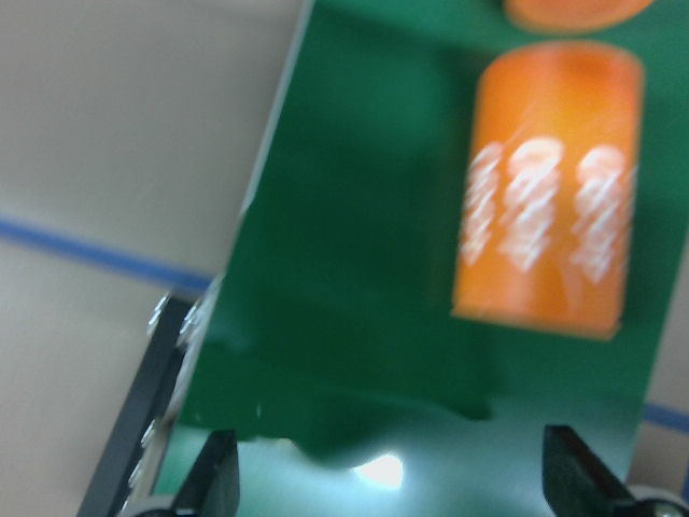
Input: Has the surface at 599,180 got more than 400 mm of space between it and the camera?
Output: no
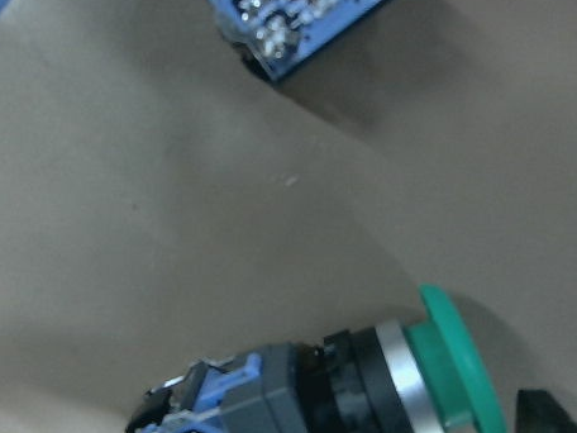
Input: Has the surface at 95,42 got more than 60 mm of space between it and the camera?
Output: yes
